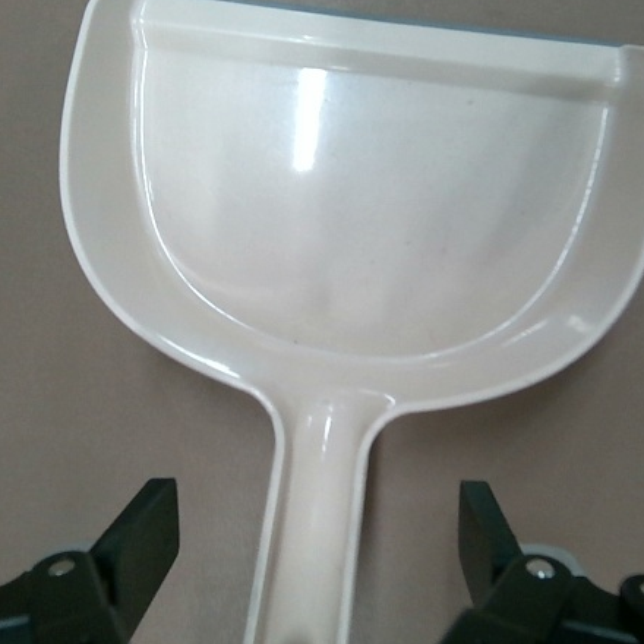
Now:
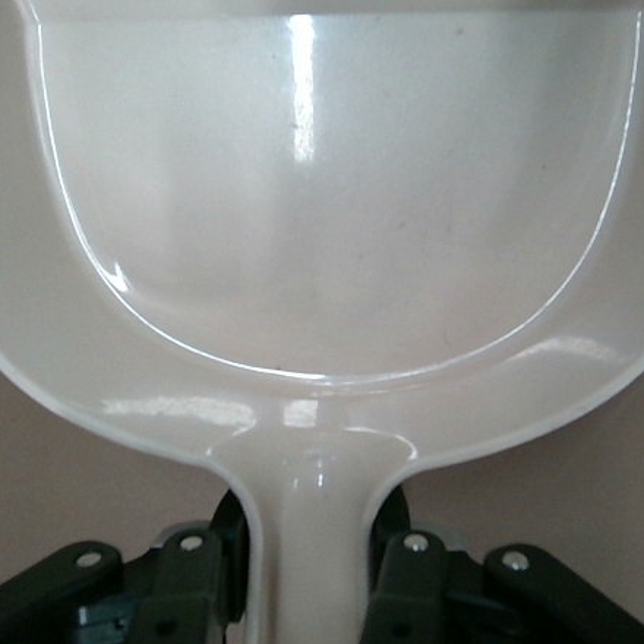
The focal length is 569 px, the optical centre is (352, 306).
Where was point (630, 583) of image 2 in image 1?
hidden
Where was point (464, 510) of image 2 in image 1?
[416, 485]
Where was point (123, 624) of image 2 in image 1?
on the gripper
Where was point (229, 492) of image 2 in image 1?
on the gripper
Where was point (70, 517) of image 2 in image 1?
[76, 460]
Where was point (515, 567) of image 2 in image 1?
on the gripper
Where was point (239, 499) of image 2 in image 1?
on the gripper
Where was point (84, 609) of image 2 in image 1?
on the gripper
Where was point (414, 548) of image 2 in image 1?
on the gripper
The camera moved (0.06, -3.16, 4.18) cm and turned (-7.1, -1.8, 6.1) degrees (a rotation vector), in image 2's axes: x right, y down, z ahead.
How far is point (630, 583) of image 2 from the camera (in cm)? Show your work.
In image 1: hidden, so can't triangulate
Estimated depth ≈ 20.4 cm
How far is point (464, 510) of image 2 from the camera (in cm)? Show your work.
In image 1: (416, 485)
Lens distortion: small
Without the rotation = (416, 485) rotated by (7.1, 1.8, -6.1) degrees = (447, 402)
Disparity in y = 402 − 510 = -108 px
Pixels from centre = 402 − 306 = 96 px
Depth = (focal length × move down − pixels from centre × move ahead) / disparity = (569 × (-3.16) − 96 × 4.18) / (-108) = (-1798.04 − 401.28) / (-108) = -2199.32 / (-108) = 20.4 cm
